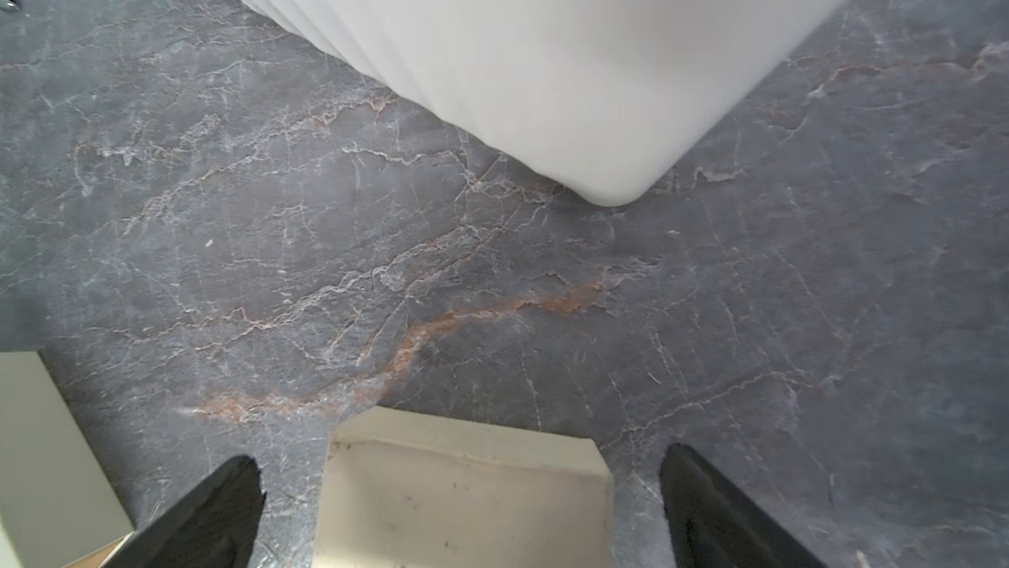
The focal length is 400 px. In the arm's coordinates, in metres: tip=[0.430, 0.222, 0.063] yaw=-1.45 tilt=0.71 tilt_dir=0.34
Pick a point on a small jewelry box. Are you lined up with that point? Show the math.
Small jewelry box: at (462, 534)
Where the gripper would land if lowered straight down: (466, 472)
Error right in the picture ≈ -0.002 m
Error up in the picture ≈ -0.015 m
Picture right, in the arm's axes = (cos(yaw), sin(yaw)) = (cos(-1.45), sin(-1.45)) = (0.121, -0.993)
Picture up, in the arm's axes = (-sin(yaw), cos(yaw)) = (0.993, 0.121)
Move = error right × picture right + error up × picture up = -0.002 × (0.121, -0.993) + (-0.015) × (0.993, 0.121) = (-0.015, 0.000) m
Target = tip + move = (0.430, 0.222) + (-0.015, 0.000) = (0.415, 0.222) m
Distance to move = √((-0.015)² + 0.000²) = 0.015 m
Lined up (within 0.02 m)? 0.015 < 0.02, so yes
